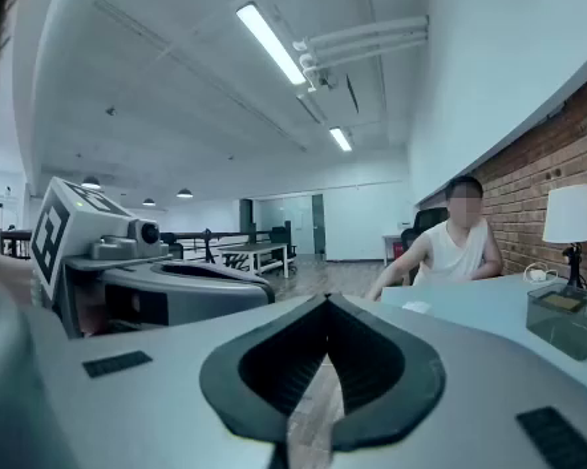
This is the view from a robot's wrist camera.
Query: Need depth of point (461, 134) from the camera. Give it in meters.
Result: 1.03 m
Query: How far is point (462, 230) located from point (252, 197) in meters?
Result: 5.01 m
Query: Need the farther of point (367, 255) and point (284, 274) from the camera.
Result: point (367, 255)
